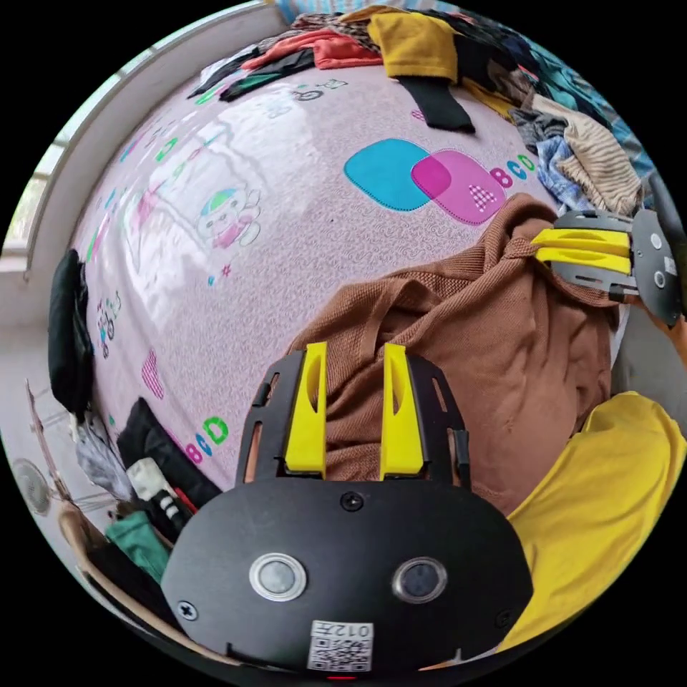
Q: Could you tell me how far apart the point at (245,295) and the point at (318,416) really are?
A: around 20.5 centimetres
Q: i need the depth for the point at (178,276)
A: around 23.7 centimetres
Q: is the point at (280,228) nearer to camera compared to the point at (318,416)
Write 1 for yes and 0 for no.
A: 0
Q: How much distance separates the camera from the point at (289,463)?
A: around 6.2 centimetres
Q: Please compute the straight-line distance between the point at (280,228) and the point at (328,169).
A: around 10.2 centimetres
Q: Is the point at (276,410) nearer the camera than the point at (245,295), or is it the reverse?
A: the point at (276,410)
Q: depth from camera for the point at (328,169)
A: around 19.5 centimetres
Q: How far does the point at (276,410) sit from the point at (289,463)?
A: around 2.4 centimetres
